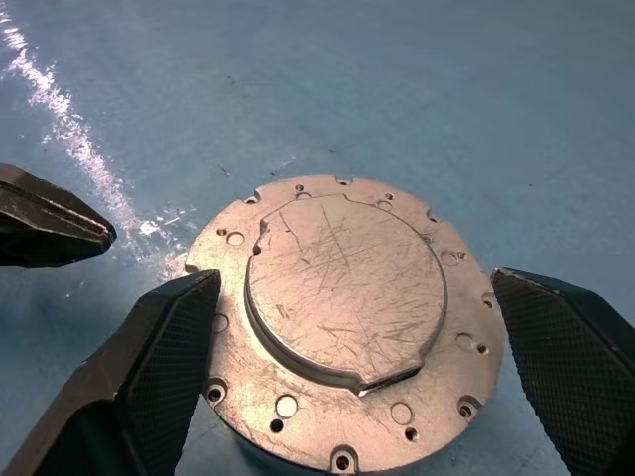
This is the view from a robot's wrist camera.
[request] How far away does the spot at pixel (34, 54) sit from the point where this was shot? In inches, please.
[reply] 10.8 inches or so.
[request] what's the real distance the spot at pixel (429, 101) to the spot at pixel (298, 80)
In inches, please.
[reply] Around 3.4 inches.
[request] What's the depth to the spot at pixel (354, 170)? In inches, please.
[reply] I'd estimate 8.5 inches.
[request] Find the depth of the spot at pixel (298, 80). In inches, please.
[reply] Maybe 10.2 inches.
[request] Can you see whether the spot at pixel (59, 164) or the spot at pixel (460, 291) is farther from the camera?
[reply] The spot at pixel (59, 164) is more distant.
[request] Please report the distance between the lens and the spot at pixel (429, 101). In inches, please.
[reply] About 10.0 inches from the camera.
